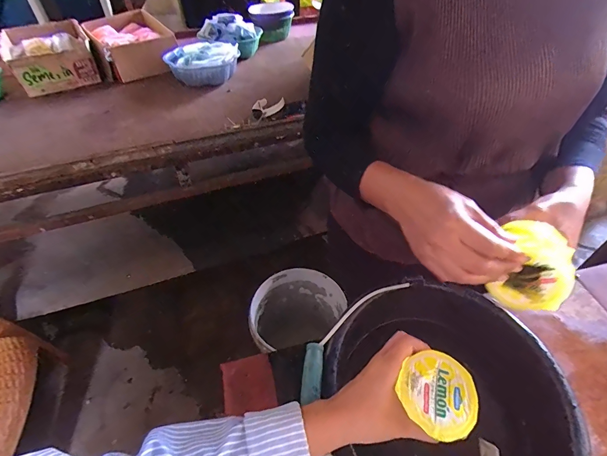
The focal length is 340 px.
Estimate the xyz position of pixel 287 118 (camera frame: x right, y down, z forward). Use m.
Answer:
(-0.047, -0.323, 1.001)

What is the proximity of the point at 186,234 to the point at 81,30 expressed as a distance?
3.125 feet

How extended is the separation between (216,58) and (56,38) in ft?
2.282

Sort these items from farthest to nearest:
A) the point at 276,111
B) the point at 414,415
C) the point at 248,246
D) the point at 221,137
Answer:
1. the point at 248,246
2. the point at 276,111
3. the point at 221,137
4. the point at 414,415

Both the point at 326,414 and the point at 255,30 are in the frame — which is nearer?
the point at 326,414

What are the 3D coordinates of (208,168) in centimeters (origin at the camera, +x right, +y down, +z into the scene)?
(-29.0, -18.2, 103.8)

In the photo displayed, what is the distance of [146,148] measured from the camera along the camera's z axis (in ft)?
3.051

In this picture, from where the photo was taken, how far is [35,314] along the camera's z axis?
3.744 feet

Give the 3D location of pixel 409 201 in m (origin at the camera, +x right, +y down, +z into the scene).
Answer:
(0.122, -0.030, 0.393)

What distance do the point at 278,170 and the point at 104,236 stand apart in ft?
2.086

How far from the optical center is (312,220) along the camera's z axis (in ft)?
4.571

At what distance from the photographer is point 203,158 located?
1.000 m

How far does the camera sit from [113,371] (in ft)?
4.030

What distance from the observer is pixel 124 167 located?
36.41 inches

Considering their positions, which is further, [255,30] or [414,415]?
[255,30]

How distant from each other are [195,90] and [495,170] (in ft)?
3.755

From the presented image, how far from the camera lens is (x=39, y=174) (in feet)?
2.743

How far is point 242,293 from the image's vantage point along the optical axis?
1439mm

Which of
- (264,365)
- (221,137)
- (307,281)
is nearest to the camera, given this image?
(264,365)

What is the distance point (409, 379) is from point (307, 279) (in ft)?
2.904

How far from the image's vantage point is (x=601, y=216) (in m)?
1.869

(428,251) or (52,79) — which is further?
(52,79)

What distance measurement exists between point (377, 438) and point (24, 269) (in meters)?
1.465
